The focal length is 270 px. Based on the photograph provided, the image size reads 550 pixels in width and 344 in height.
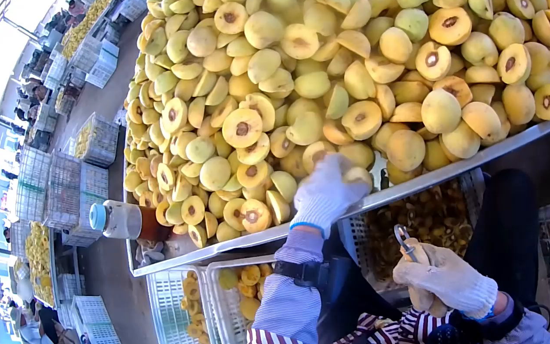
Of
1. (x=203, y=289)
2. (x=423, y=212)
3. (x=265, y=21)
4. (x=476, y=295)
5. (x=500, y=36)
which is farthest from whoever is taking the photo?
(x=203, y=289)

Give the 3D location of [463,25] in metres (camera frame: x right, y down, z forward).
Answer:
(0.285, -0.235, 0.298)

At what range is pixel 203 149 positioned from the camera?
53.4 centimetres

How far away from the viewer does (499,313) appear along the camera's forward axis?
0.634 feet

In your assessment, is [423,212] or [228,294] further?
[228,294]

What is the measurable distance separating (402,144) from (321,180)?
14.0 centimetres

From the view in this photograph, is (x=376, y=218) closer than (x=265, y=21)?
No

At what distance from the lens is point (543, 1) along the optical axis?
238 mm

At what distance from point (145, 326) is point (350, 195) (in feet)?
5.58

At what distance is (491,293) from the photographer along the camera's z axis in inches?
7.96

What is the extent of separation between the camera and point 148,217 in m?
0.76

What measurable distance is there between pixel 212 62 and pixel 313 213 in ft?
1.19

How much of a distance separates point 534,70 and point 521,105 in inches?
3.04

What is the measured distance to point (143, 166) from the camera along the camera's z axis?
0.74 meters

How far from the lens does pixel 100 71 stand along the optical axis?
8.226ft

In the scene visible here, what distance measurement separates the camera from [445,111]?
325mm

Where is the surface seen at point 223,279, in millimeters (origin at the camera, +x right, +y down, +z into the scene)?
(-175, 341, 805)

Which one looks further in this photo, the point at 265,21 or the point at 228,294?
the point at 228,294

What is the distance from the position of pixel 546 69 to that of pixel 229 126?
1.894 ft

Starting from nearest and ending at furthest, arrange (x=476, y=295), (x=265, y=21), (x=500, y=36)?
(x=476, y=295), (x=500, y=36), (x=265, y=21)

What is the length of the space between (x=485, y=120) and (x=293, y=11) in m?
0.39

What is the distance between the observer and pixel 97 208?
564 mm

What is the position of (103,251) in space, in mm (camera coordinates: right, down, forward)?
(-1385, 619, 1734)
